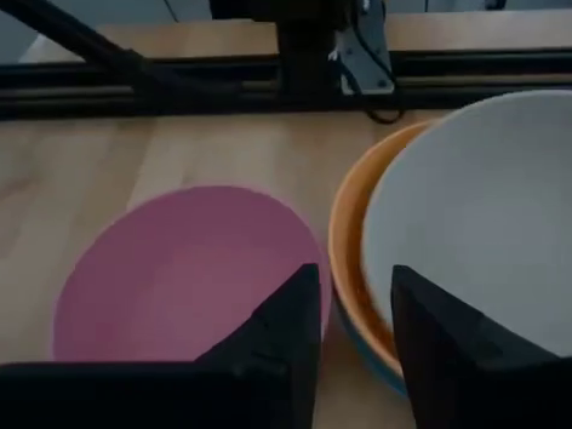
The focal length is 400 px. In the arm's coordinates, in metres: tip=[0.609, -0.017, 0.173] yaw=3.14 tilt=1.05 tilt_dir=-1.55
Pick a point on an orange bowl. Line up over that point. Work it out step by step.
Orange bowl: pixel (347, 266)
Where the gripper would land: (338, 417)
Offset right in the picture ≈ 0.005 m
Offset up in the picture ≈ 0.052 m
Picture right, in the arm's axes = (cos(yaw), sin(yaw)) = (cos(3.14), sin(3.14)) = (-1.000, 0.002)
Picture up, in the arm's axes = (-sin(yaw), cos(yaw)) = (-0.002, -1.000)
Move = offset right · picture right + offset up · picture up = 0.005 · (-1.000, 0.002) + 0.052 · (-0.002, -1.000) = (-0.005, -0.052) m
New position = tip + move = (0.609, -0.017) + (-0.005, -0.052) = (0.604, -0.069) m
Distance to move = √((-0.005)² + (-0.052)²) = 0.052 m
Already lined up (within 0.02 m)? 0.052 ≥ 0.02, so no
